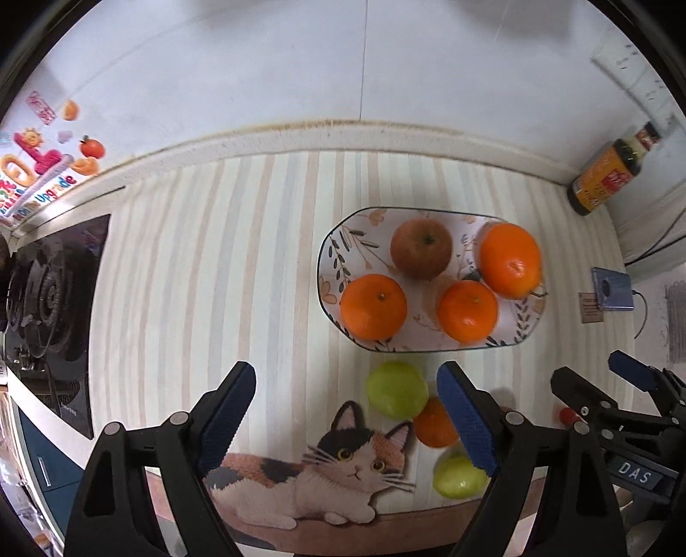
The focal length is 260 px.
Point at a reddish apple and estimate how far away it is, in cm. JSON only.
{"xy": [421, 247], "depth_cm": 23.2}
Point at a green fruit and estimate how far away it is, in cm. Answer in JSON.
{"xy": [397, 389], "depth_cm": 21.7}
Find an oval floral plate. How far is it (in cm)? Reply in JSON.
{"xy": [339, 257], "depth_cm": 28.1}
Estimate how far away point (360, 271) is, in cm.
28.6
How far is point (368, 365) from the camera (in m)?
0.271
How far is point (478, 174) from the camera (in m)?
0.331
